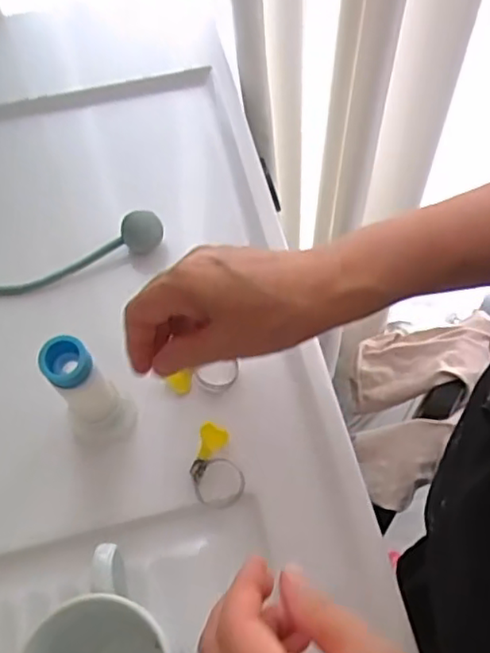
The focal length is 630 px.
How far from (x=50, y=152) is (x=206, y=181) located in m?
0.205

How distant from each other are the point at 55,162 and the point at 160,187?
14.1cm

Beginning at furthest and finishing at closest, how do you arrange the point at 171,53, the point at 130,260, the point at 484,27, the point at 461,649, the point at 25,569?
the point at 484,27, the point at 171,53, the point at 130,260, the point at 25,569, the point at 461,649

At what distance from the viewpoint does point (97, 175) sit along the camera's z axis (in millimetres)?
822

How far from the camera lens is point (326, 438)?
0.436m

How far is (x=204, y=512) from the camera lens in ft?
1.371

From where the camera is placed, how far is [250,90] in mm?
664

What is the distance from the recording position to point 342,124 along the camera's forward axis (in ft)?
2.656

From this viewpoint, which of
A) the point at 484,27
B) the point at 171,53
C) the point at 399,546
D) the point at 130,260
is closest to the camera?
the point at 130,260

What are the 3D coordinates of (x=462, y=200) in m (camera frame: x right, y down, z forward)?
(0.115, -0.067, 0.338)

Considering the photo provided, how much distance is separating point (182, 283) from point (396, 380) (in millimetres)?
458

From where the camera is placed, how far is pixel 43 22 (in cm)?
66.6

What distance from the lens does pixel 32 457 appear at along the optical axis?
0.448 metres

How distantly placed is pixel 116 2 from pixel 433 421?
1.790 ft

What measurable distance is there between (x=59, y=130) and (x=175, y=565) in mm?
547

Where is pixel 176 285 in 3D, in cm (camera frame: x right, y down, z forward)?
(-3.8, -2.2, 35.1)

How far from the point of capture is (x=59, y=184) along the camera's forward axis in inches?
31.98

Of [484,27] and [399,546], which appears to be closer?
[399,546]

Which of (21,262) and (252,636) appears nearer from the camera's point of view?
(252,636)

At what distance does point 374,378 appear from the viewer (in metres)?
0.767

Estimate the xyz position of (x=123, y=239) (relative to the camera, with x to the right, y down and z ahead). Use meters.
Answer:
(-0.096, -0.069, 0.505)

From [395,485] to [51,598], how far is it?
0.394 meters

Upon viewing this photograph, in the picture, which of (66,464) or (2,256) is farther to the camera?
(2,256)
